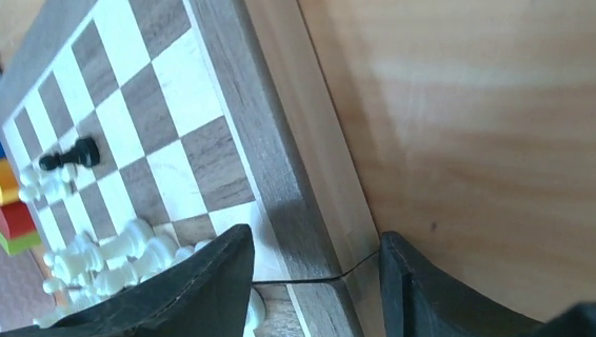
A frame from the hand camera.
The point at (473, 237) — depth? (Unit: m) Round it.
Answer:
~0.13m
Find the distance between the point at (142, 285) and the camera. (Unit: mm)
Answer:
~95mm
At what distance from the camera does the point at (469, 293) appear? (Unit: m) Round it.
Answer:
~0.09m
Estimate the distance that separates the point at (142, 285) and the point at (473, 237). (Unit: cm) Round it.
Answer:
~9cm
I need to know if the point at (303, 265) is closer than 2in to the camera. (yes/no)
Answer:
No
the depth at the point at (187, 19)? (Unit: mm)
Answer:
~154mm
